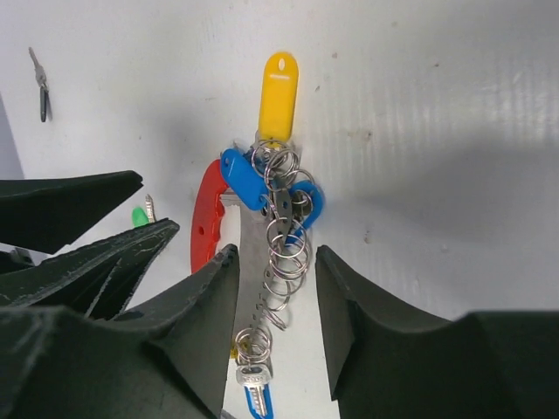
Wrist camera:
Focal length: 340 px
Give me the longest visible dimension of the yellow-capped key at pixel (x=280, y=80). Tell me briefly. 1.7in, roughly.
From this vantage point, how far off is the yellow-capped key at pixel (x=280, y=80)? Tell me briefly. It's 6.9in away.
